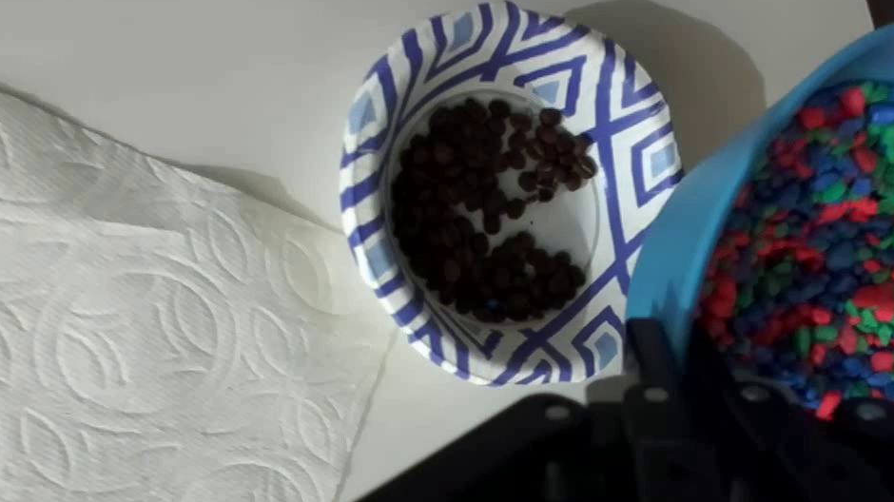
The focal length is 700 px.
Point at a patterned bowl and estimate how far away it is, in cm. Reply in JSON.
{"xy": [489, 51], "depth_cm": 26.9}
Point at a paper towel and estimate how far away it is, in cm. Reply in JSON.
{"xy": [155, 325], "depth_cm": 23.2}
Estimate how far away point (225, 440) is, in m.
0.24
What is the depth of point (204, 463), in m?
0.24
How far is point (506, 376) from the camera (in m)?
0.26
